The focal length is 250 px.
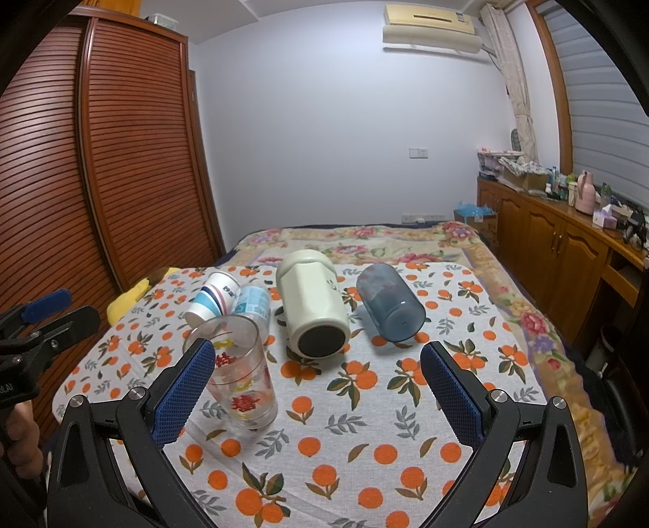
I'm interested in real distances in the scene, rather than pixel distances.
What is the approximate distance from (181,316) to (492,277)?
1.038 meters

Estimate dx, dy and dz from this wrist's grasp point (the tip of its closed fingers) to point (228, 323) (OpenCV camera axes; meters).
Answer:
(-0.077, 0.010, 0.070)

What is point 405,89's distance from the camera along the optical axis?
5.356ft

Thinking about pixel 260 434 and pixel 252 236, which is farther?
pixel 252 236

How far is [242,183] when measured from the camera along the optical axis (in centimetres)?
222.0

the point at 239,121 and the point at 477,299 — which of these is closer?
the point at 477,299

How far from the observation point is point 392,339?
29.1 cm

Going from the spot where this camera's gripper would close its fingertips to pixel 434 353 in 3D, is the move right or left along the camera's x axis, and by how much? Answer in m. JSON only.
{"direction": "right", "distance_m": 0.049}

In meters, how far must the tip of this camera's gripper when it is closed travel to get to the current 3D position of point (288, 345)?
0.202

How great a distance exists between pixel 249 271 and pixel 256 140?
6.384 ft

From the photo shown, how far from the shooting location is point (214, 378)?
0.530 ft

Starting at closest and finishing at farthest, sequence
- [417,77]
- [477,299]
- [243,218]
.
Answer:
[477,299], [417,77], [243,218]

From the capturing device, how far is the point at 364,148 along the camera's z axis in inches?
76.68

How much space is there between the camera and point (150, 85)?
734 millimetres

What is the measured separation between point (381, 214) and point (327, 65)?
146.1 centimetres

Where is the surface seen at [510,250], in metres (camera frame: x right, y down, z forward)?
(1.407, -0.136, 1.428)

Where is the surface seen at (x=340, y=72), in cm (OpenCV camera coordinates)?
(19.1, -167.8, 164.1)

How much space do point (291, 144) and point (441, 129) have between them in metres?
1.346

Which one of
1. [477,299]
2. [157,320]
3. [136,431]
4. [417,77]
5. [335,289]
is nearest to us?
[136,431]

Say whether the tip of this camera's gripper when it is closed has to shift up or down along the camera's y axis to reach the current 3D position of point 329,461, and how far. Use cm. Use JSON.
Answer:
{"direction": "down", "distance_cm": 13.2}

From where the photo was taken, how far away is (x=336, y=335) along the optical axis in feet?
0.882

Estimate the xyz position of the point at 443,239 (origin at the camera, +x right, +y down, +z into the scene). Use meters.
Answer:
(0.678, -0.161, 1.217)

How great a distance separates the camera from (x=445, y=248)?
112.4 cm

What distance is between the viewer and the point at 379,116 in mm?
1793

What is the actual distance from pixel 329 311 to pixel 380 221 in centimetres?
210.1

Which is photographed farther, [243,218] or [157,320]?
[243,218]

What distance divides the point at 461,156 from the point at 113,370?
2527 millimetres
